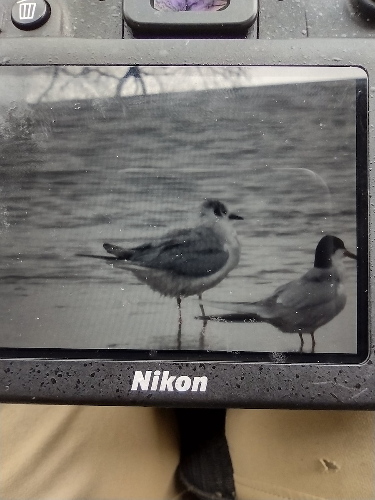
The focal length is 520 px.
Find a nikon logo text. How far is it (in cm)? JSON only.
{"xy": [167, 382], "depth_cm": 9.1}
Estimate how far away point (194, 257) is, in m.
0.09
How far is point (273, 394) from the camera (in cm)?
9.1
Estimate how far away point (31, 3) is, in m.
0.09
